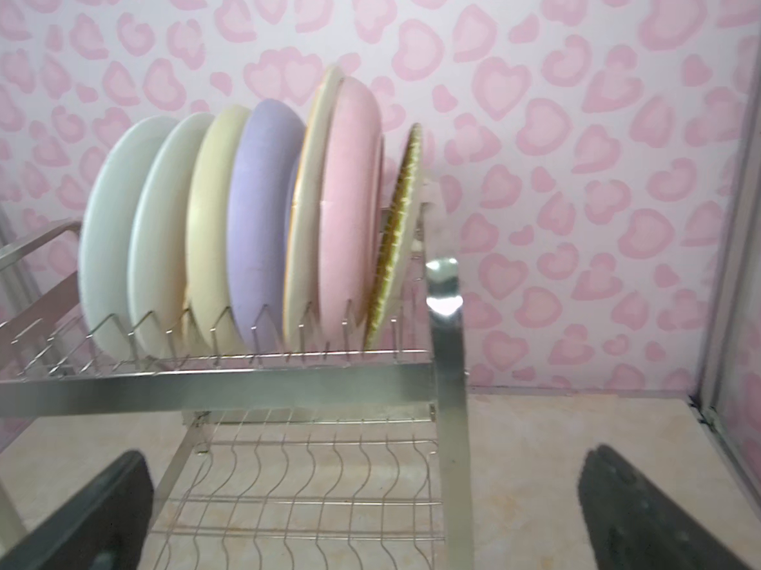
Q1. how far sideways is the white plate located at (158, 234) from the tool tip
Use centimeters. A rough figure will do. Spell it out.
A1. Left thirteen centimetres.

Q2. What's the spacing between the jaw tips and the pink plate located at (356, 135) (centimeters)? A rough figure will do. Spell it out.
A2. Twenty-one centimetres.

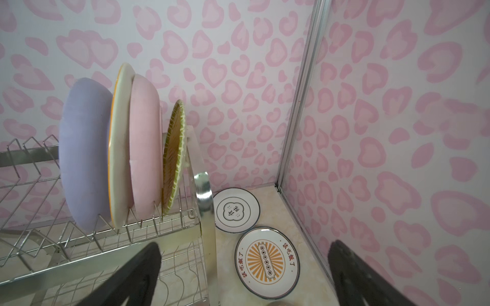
Q3. how far sideways is the cream plate located at (121, 201) from the tool tip
Use centimeters. A rough figure will do. Spell it out.
A3. Left thirteen centimetres.

